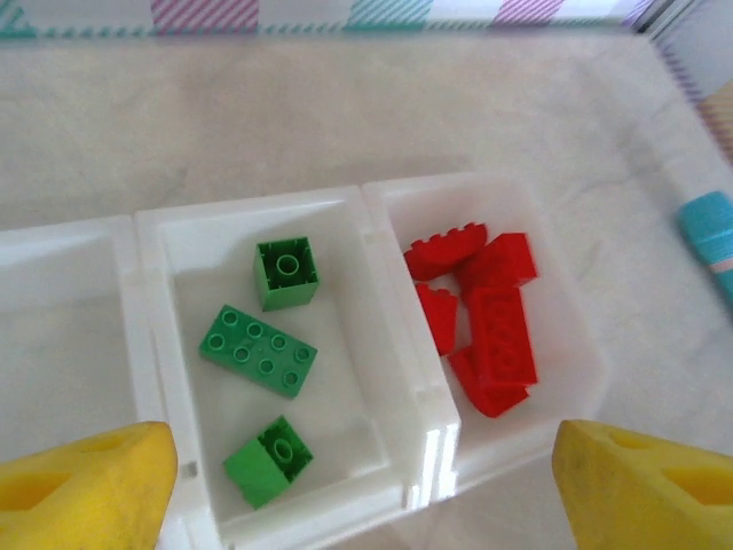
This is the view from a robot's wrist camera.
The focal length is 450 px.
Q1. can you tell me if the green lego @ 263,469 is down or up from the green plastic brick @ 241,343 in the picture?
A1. down

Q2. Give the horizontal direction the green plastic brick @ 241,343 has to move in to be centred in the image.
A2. right

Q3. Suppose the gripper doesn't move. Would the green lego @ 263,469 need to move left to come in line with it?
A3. no

